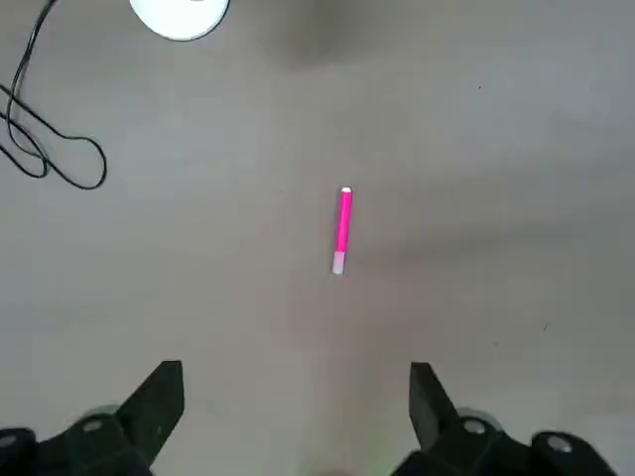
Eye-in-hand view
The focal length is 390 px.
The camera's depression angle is 79 deg.
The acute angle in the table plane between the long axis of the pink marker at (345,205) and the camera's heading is 7 deg.
